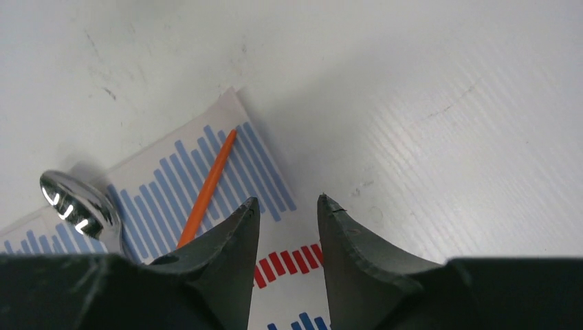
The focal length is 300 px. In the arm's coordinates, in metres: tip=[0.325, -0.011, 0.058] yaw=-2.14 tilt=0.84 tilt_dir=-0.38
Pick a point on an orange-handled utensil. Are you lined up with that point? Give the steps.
Orange-handled utensil: pixel (205, 194)
Where the gripper would land if lowered vertically: (304, 190)
Error right in the picture: about -0.071 m
Error up in the picture: about -0.005 m
Picture right, in the arm's axes = (cos(yaw), sin(yaw)) = (cos(-2.14), sin(-2.14)) = (-0.539, -0.842)
Picture up, in the arm's axes = (-sin(yaw), cos(yaw)) = (0.842, -0.539)
Move = error right * picture right + error up * picture up = -0.071 * (-0.539, -0.842) + (-0.005) * (0.842, -0.539) = (0.034, 0.062) m
Target = tip + move = (0.325, -0.011) + (0.034, 0.062) = (0.359, 0.051) m
Distance to move = sqrt(0.034^2 + 0.062^2) = 0.071 m
Lined up (within 0.02 m)? 0.071 >= 0.02, so no
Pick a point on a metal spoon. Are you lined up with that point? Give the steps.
Metal spoon: pixel (84, 206)
Where the gripper would land if lowered vertically: (304, 190)
Error right in the picture: about -0.161 m
Error up in the picture: about -0.015 m
Picture right, in the arm's axes = (cos(yaw), sin(yaw)) = (cos(-2.14), sin(-2.14)) = (-0.539, -0.842)
Picture up, in the arm's axes = (-sin(yaw), cos(yaw)) = (0.842, -0.539)
Move = error right * picture right + error up * picture up = -0.161 * (-0.539, -0.842) + (-0.015) * (0.842, -0.539) = (0.074, 0.144) m
Target = tip + move = (0.325, -0.011) + (0.074, 0.144) = (0.399, 0.133) m
Distance to move = sqrt(0.074^2 + 0.144^2) = 0.162 m
Lined up (within 0.02 m)? 0.162 >= 0.02, so no
